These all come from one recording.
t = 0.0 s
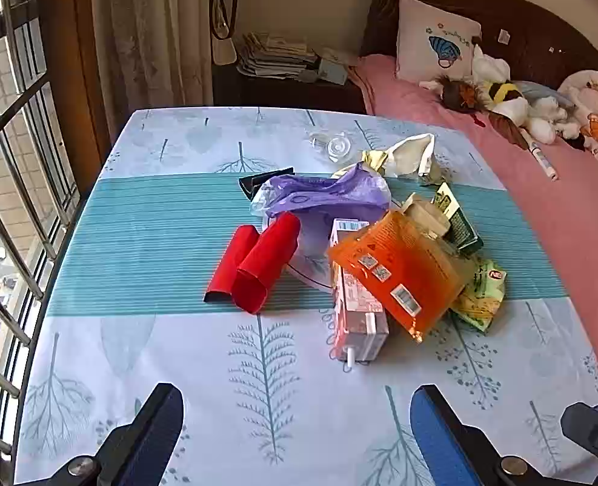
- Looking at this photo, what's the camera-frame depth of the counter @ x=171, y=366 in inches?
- Roughly 11.7 inches
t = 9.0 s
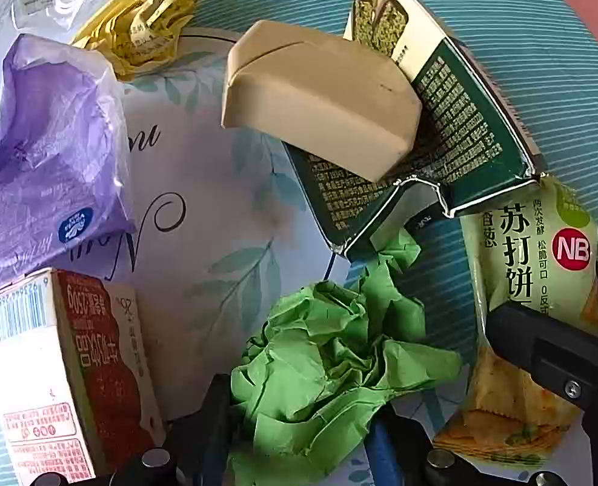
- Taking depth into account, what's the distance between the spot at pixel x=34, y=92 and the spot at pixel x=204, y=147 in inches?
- Roughly 2.9 inches
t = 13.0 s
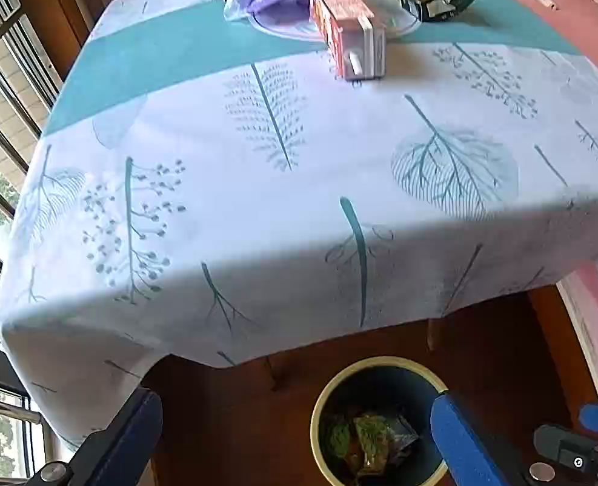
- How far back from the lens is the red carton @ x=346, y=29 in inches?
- Roughly 9.9 inches
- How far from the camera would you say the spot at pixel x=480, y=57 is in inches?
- Roughly 12.6 inches
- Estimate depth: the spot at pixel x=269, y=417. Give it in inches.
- Roughly 30.1 inches
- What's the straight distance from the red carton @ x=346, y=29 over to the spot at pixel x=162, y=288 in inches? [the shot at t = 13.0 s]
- Roughly 9.0 inches
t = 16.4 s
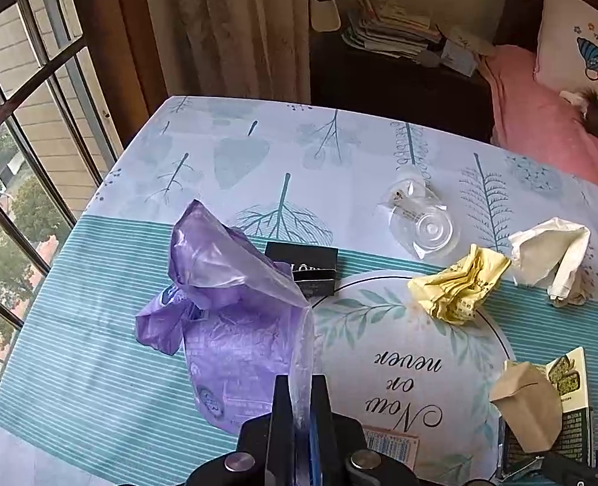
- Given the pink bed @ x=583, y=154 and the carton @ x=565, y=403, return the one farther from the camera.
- The pink bed
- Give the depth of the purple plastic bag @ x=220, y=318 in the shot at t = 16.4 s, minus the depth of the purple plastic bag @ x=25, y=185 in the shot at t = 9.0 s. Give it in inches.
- 1.3 inches
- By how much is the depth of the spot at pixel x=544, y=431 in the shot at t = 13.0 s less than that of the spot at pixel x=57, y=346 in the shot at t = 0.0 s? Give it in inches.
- 5.1 inches
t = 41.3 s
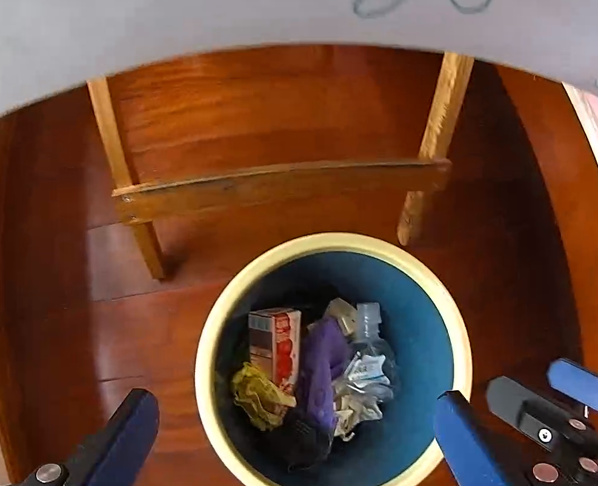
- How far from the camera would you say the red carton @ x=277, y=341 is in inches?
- Roughly 15.8 inches
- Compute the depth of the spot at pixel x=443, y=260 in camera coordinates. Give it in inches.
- Roughly 23.6 inches
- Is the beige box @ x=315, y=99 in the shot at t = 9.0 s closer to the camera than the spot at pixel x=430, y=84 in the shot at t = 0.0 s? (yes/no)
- Yes
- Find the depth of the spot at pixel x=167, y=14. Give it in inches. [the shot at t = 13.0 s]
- Roughly 17.2 inches
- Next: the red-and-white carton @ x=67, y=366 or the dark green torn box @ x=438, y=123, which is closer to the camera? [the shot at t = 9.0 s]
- The red-and-white carton
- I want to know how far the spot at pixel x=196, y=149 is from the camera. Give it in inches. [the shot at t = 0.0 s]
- Roughly 21.1 inches
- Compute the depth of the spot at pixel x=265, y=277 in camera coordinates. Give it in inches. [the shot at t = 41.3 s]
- Roughly 13.3 inches
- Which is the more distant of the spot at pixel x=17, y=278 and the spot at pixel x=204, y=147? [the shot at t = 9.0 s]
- The spot at pixel x=204, y=147
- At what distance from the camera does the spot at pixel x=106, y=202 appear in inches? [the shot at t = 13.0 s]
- Roughly 9.7 inches
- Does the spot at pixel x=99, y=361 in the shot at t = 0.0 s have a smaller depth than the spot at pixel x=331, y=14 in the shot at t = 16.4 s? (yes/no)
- Yes
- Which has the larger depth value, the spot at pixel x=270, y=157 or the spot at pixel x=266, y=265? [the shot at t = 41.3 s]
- The spot at pixel x=270, y=157
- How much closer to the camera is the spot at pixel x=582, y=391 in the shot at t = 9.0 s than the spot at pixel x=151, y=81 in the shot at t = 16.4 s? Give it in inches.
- 25.5 inches
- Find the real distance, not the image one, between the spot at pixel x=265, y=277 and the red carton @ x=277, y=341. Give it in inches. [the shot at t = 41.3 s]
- Roughly 4.0 inches
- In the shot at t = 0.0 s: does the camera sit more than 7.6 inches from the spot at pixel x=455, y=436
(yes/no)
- No
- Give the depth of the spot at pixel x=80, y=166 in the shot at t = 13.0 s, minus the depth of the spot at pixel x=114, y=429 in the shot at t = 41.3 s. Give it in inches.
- 7.6 inches
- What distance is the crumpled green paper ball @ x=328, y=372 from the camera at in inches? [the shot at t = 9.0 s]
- Roughly 3.5 inches
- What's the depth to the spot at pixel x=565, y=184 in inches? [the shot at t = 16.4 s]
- Roughly 15.7 inches
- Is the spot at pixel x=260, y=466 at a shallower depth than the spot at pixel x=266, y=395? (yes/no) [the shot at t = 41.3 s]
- Yes
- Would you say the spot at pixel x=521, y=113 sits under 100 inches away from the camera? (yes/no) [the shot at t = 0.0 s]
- Yes
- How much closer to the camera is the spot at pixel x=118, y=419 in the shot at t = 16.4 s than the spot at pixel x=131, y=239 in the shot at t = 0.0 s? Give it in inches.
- 6.5 inches
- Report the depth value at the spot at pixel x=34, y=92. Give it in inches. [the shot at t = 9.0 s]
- Roughly 3.8 inches
